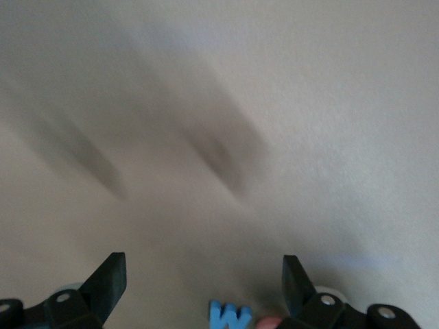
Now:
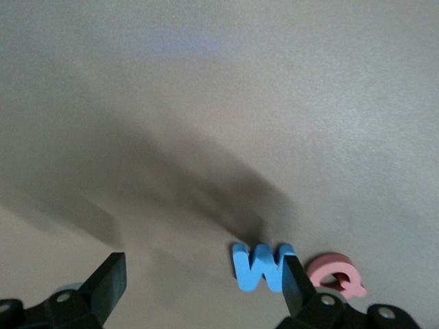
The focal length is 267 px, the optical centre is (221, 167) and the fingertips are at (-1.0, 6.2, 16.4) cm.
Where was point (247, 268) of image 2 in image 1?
[217, 317]
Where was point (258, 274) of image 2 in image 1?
[224, 323]
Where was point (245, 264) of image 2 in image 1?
[217, 315]
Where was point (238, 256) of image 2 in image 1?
[213, 310]
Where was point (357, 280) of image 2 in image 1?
out of view
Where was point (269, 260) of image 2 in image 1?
[233, 315]
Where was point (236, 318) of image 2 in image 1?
out of view
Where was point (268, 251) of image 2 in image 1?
[234, 309]
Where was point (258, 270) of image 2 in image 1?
[225, 320]
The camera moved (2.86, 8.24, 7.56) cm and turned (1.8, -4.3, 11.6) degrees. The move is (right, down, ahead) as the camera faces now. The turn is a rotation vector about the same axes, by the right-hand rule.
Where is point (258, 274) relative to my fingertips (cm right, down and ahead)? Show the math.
Match in image 1: (224, 323)
Lens distortion: small
Corrected for the turn = (224, 323) rotated by (-1.8, 4.3, -11.6) degrees = (277, 330)
Shift in y = 330 - 274 = 56 px
Pixels from centre = 330 - 167 = 163 px
Depth = (focal length * move down - pixels from centre * move ahead) / shift = (267 * 8.24 - 163 * 7.56) / 56 = (2200.08 - 1232.28) / 56 = 967.8 / 56 = 17.3 cm
Right of the camera = (x - centre x) * depth / focal length = (258 - 221) * 17.3 / 267 = 2.4 cm
Down from the camera = (y - centre y) * depth / focal length = (274 - 167) * 17.3 / 267 = 6.9 cm
Offset = (right, down, depth) - fingertips = (2.4, 6.9, 17.3) - (-1.0, 6.2, 16.4) = (3.4, 0.7, 0.9) cm
Is that point where the fingertips would close? maybe
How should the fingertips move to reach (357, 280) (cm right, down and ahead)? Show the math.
Match in image 1: out of view, so can't triangulate
Estimated depth: about 16.6 cm
Right of the camera: about 8.6 cm
Down from the camera: about 7.1 cm
Offset = (right, down, depth) - fingertips = (8.6, 7.1, 16.6) - (-1.0, 6.2, 16.4) = (9.6, 0.9, 0.2) cm
Is that point where the fingertips would close? no
